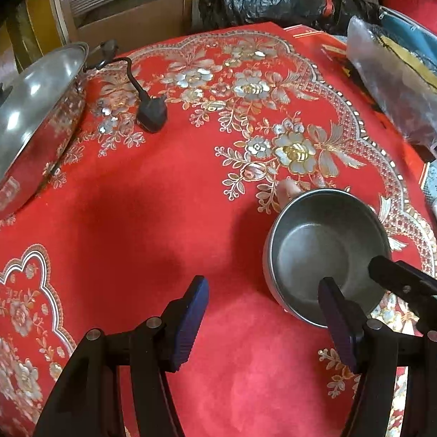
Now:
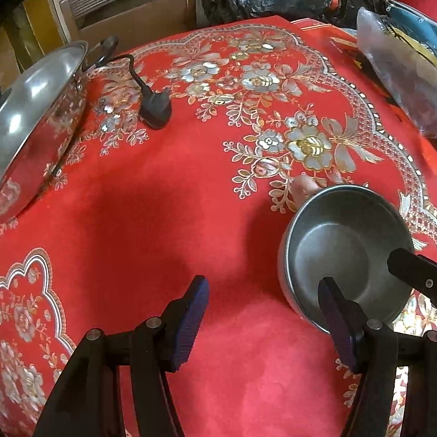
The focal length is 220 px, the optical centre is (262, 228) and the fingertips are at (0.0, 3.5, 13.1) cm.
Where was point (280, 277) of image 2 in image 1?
[265, 273]
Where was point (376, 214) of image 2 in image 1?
[356, 217]
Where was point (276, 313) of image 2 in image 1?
[261, 307]
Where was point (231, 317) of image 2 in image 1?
[219, 310]
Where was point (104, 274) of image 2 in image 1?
[101, 271]
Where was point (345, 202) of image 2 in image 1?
[326, 205]
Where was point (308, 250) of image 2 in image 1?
[292, 248]
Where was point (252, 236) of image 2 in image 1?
[239, 235]
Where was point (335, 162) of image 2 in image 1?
[319, 167]
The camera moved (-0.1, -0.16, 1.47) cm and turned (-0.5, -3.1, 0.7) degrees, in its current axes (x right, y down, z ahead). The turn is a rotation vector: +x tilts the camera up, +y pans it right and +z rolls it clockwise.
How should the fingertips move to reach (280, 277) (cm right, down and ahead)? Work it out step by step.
In image 1: (265, 273)
Lens distortion: small
With the camera's turn undone = (265, 273) rotated by (0.5, 3.1, -0.7) degrees = (277, 271)
Disparity in y = 271 - 277 = -6 px, too small to triangulate
Depth by eye ~ 13.5 cm
Right of the camera = (x - centre x) * depth / focal length = (280 - 262) * 13.5 / 220 = 1.1 cm
Down from the camera = (y - centre y) * depth / focal length = (277 - 228) * 13.5 / 220 = 3.0 cm
Offset = (right, down, depth) - fingertips = (1.1, 3.0, 13.5) - (0.0, 3.5, 13.1) = (1.1, -0.5, 0.4) cm
Between the fingers? maybe
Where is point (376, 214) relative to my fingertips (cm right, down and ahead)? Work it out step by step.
In image 1: (356, 217)
Lens distortion: too large to triangulate
Depth by eye ~ 14.9 cm
Right of the camera ~ 8.5 cm
Down from the camera ~ -1.1 cm
Offset = (right, down, depth) - fingertips = (8.5, -1.1, 14.9) - (0.0, 3.5, 13.1) = (8.5, -4.6, 1.8) cm
Between the fingers? no
